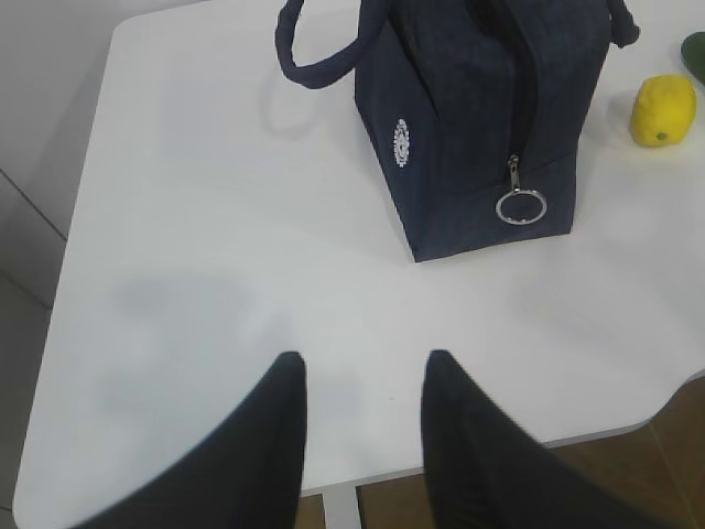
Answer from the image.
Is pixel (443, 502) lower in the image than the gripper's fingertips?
yes
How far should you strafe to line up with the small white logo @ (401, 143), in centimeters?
right by 3.2cm
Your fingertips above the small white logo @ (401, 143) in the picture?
no
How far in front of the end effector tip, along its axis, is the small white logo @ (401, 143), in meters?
0.314m
